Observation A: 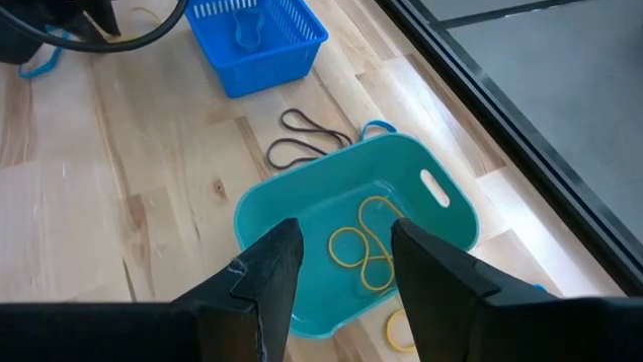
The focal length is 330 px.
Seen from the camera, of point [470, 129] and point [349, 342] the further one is point [470, 129].
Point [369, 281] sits 10 inches from the camera.
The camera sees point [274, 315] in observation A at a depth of 3 inches.
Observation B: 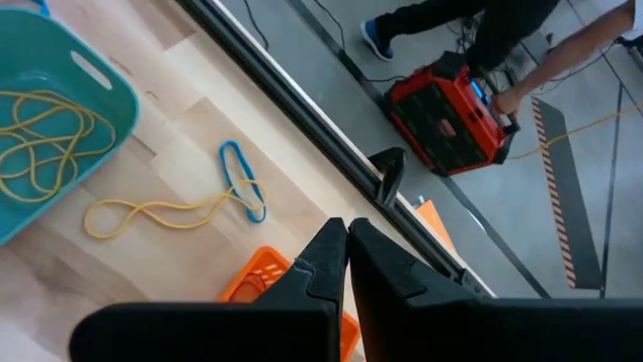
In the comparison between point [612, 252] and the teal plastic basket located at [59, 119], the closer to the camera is the teal plastic basket located at [59, 119].
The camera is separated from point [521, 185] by 88 inches.
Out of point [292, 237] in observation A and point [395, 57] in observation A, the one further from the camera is point [395, 57] in observation A.
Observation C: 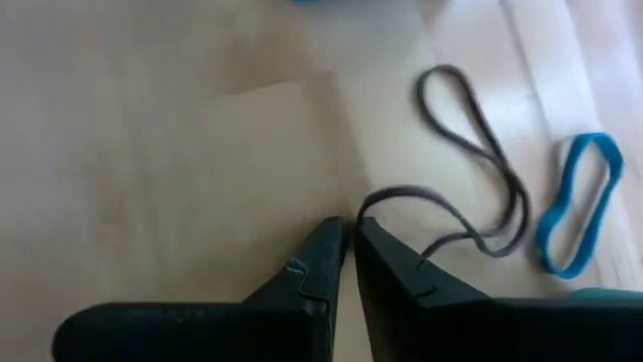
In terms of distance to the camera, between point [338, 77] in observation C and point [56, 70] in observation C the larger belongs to point [338, 77] in observation C.
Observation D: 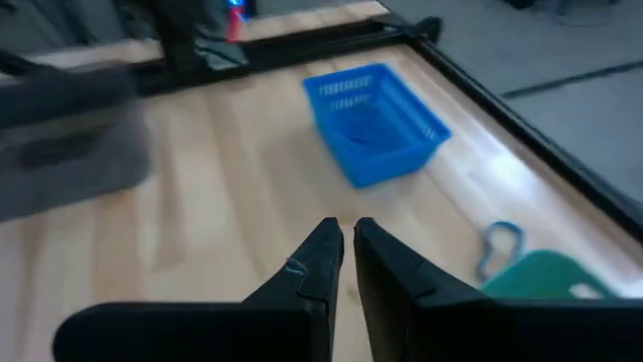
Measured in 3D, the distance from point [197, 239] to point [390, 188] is 8 inches.
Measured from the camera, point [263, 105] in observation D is 18 inches away.
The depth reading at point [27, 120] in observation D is 16 inches.
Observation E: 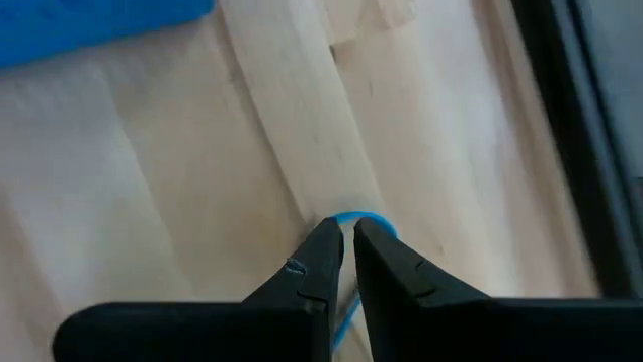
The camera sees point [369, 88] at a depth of 6 inches.
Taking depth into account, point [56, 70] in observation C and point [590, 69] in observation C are 8 inches apart.
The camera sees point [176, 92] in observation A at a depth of 13 inches.
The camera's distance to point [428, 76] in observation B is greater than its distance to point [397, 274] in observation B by 51 inches.
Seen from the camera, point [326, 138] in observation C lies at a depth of 4 inches.
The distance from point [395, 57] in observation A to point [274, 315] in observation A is 15 inches.
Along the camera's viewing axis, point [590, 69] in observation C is 6 inches out.
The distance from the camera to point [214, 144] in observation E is 5 inches.
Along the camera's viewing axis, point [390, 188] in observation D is 14 inches out.
